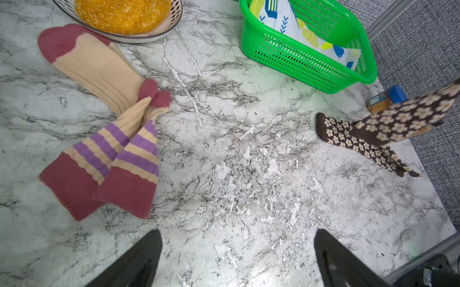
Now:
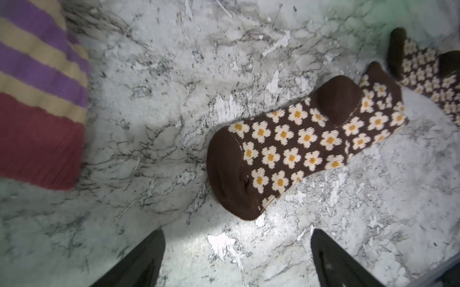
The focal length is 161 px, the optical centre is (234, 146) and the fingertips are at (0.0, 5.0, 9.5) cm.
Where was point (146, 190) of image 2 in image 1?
[181, 218]
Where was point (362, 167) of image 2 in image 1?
[311, 198]
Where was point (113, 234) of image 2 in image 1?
[164, 244]
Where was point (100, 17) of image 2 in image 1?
[161, 134]
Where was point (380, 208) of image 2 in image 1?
[329, 226]
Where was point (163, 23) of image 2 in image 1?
[189, 132]
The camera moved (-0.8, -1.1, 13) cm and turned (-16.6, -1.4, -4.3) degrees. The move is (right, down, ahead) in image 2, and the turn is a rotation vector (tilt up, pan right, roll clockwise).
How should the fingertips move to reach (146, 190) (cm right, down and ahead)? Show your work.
Same point in image 1: (181, 218)
Lens distortion: small
Corrected for the turn = (181, 218) rotated by (16.6, 1.4, 4.3) degrees = (186, 163)
Disparity in x = 186 - 146 = 40 px
Pixels from centre = 186 - 234 = -48 px
Depth = (focal length * move right - pixels from centre * move ahead) / disparity = (161 * (-0.8) - (-48) * 13) / 40 = (-128.8 - (-624)) / 40 = 495.2 / 40 = 12.4 cm
Right of the camera ≈ -6.9 cm
Down from the camera ≈ 3.2 cm
Offset = (right, down, depth) - fingertips = (-6.9, 3.2, 12.4) - (0.0, 5.0, 9.5) = (-6.9, -1.8, 2.9) cm
Between the fingers? no
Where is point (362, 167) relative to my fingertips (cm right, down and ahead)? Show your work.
Same point in image 1: (311, 198)
Lens distortion: small
Corrected for the turn = (311, 198) rotated by (16.6, 1.4, 4.3) degrees = (309, 155)
Disparity in x = 309 - 362 = -53 px
Pixels from centre = 309 - 234 = 75 px
Depth = (focal length * move right - pixels from centre * move ahead) / disparity = (161 * (-0.8) - 75 * 13) / (-53) = (-128.8 - 975) / (-53) = -1103.8 / (-53) = 20.8 cm
Right of the camera ≈ 16.4 cm
Down from the camera ≈ 2.6 cm
Offset = (right, down, depth) - fingertips = (16.4, 2.6, 20.8) - (0.0, 5.0, 9.5) = (16.4, -2.4, 11.3) cm
Between the fingers? no
